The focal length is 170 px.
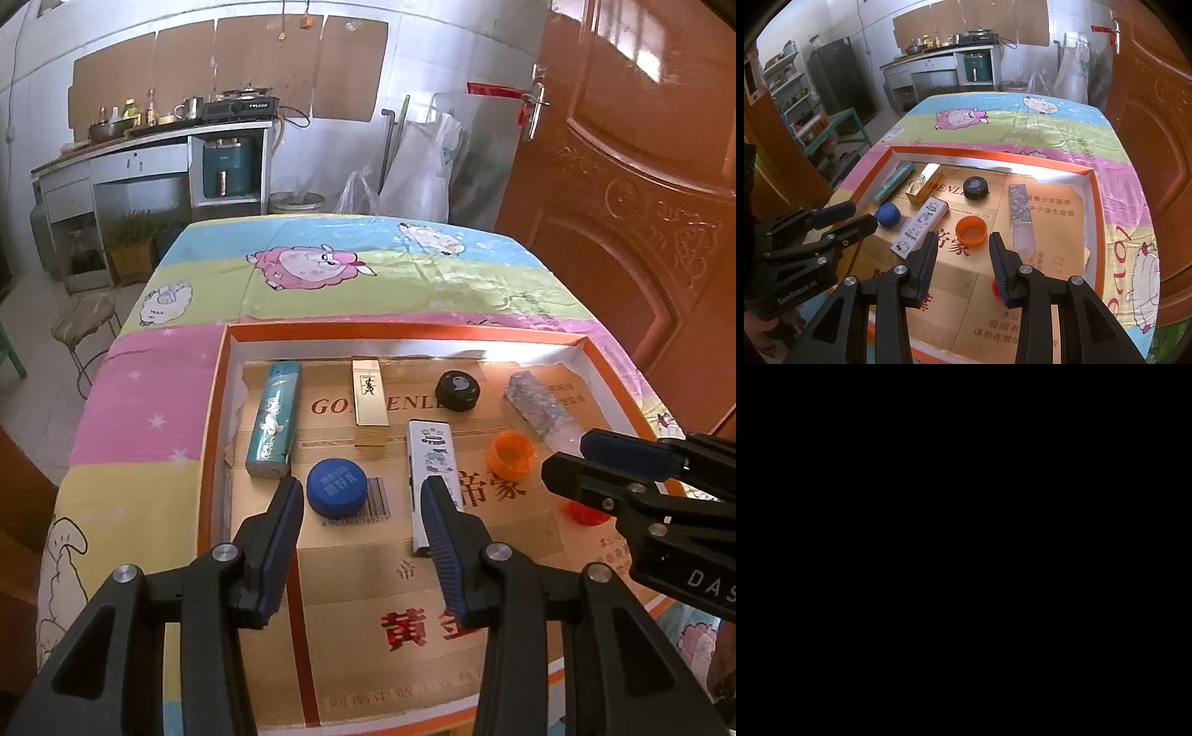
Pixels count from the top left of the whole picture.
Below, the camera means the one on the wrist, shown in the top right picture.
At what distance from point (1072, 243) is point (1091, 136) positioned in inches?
9.67

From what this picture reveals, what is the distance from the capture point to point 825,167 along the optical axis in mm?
1403

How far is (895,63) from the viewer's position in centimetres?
128.4

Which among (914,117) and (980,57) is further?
(980,57)

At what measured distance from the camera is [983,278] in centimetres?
14.4

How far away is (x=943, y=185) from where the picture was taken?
227mm

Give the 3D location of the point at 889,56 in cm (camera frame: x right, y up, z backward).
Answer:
(-103.5, 185.6, -164.7)

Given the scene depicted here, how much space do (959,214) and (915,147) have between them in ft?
0.412

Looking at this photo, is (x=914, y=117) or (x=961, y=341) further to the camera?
(x=914, y=117)

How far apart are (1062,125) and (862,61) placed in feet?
9.490

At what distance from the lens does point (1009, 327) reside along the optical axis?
0.113m

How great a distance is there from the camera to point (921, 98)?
1654mm

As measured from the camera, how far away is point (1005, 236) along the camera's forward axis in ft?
0.548

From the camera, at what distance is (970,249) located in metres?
0.163

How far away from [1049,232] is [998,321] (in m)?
0.101

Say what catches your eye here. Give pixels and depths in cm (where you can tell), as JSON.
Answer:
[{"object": "blue cap", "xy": [888, 214], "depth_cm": 18.8}, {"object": "gold lighter", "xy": [925, 183], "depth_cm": 20.8}, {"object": "black cap", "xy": [976, 187], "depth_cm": 20.1}, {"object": "orange cap", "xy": [971, 228], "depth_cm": 17.5}, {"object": "glittery lighter", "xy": [1021, 216], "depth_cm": 15.7}, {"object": "brown door", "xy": [1150, 112]}]

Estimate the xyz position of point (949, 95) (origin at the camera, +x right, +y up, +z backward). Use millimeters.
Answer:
(-46, 298, -476)

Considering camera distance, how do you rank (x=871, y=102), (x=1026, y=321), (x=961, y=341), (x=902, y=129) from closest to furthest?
(x=1026, y=321) → (x=961, y=341) → (x=902, y=129) → (x=871, y=102)
